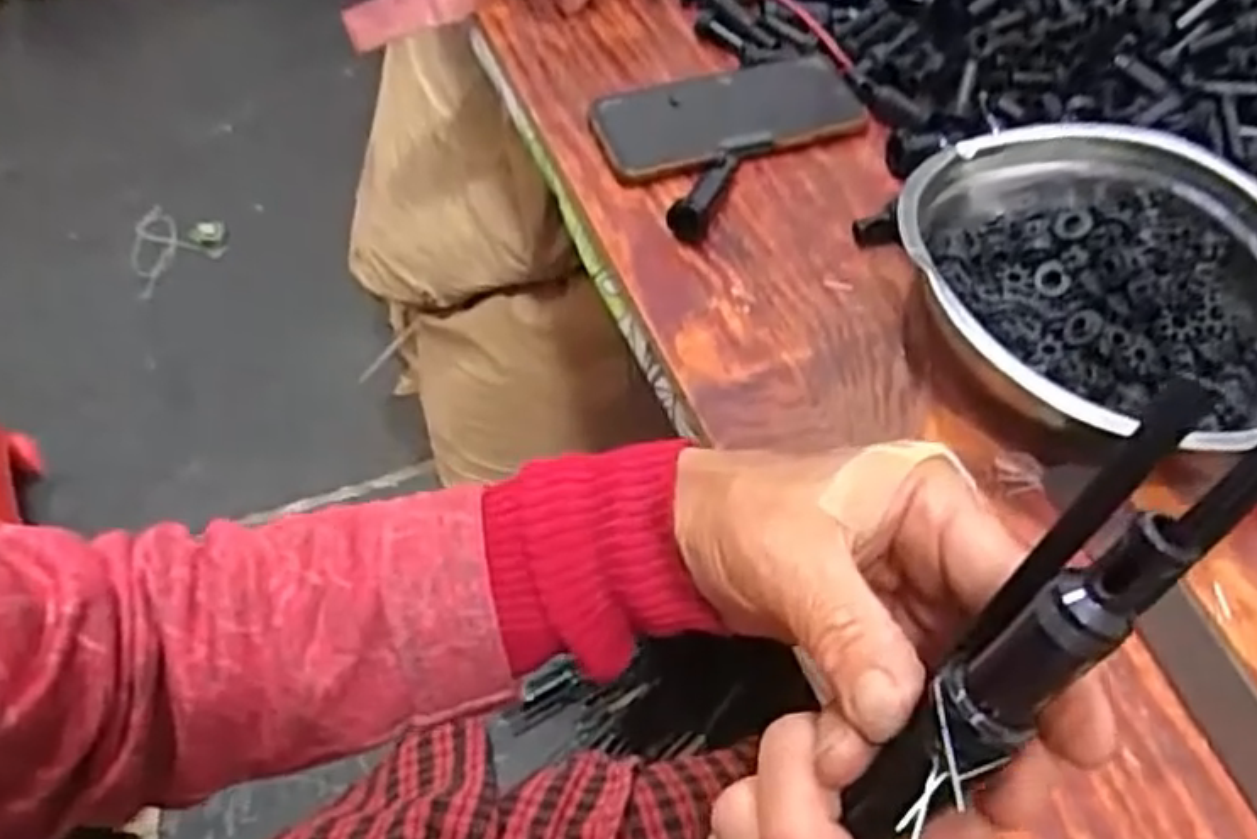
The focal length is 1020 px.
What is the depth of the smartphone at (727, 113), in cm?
64.7
